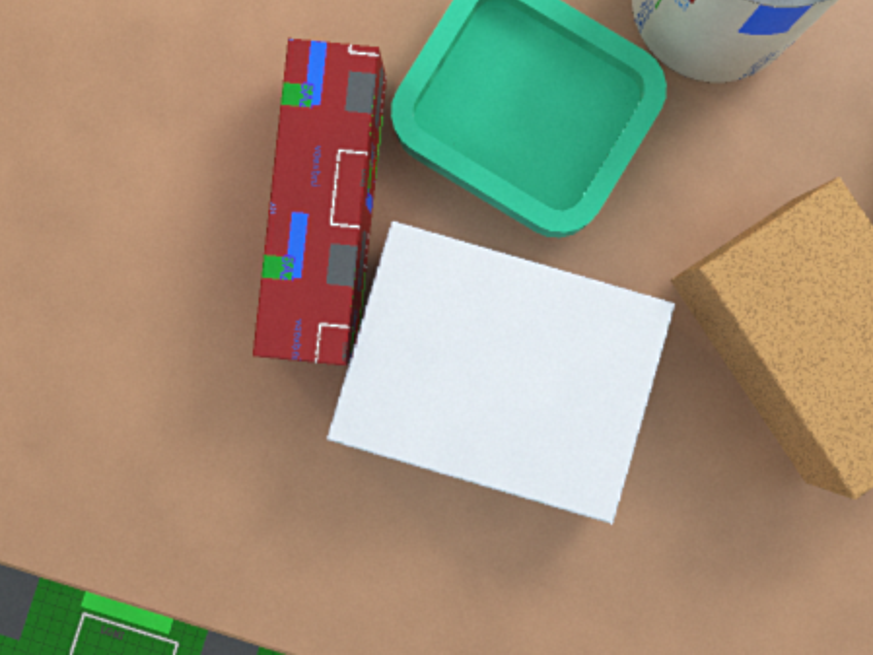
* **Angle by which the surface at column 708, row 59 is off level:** 90°
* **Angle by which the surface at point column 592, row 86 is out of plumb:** 90°
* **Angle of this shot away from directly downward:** 2°
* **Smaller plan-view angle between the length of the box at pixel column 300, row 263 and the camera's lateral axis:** 84°
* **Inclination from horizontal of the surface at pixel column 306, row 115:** 0°
